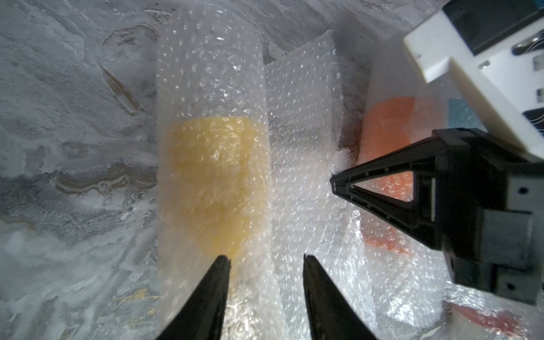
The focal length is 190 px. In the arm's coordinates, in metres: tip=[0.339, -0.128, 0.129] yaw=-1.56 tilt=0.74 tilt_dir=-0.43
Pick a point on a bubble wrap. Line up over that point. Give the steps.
Bubble wrap: pixel (212, 119)
Going straight down, the gripper lands at: (228, 233)
Offset right in the image ≈ -0.028 m
Offset up in the image ≈ 0.083 m
Image right, in the arm's axes = (cos(yaw), sin(yaw)) = (cos(-1.56), sin(-1.56)) = (0.011, -1.000)
Image up, in the arm's axes = (-sin(yaw), cos(yaw)) = (1.000, 0.011)
Move = offset right · image right + offset up · image up = -0.028 · (0.011, -1.000) + 0.083 · (1.000, 0.011) = (0.083, 0.029) m
Target = tip + move = (0.339, -0.128) + (0.083, 0.029) = (0.422, -0.099) m
Distance to move = √(0.083² + 0.029²) = 0.088 m
Lined up before the move (within 0.02 m)? 0.088 ≥ 0.02, so no
